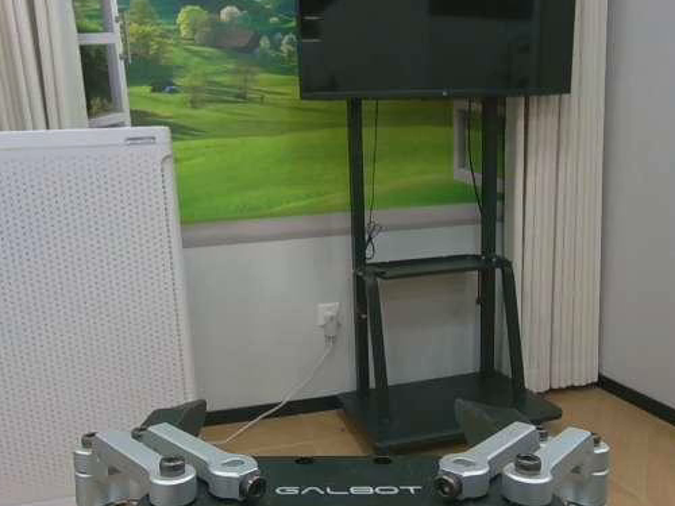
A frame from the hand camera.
[INFO] farther target (pixel (259, 417), the appliance at (60, 315)): pixel (259, 417)
[INFO] depth to pixel (384, 31): 1.7 metres
[INFO] pixel (523, 134) distance from lens: 2.0 metres
[INFO] pixel (502, 100) depth value: 2.1 metres
[INFO] distance from the appliance at (60, 315) to pixel (215, 423): 0.9 metres
[INFO] pixel (651, 258) distance from viewpoint: 1.9 metres
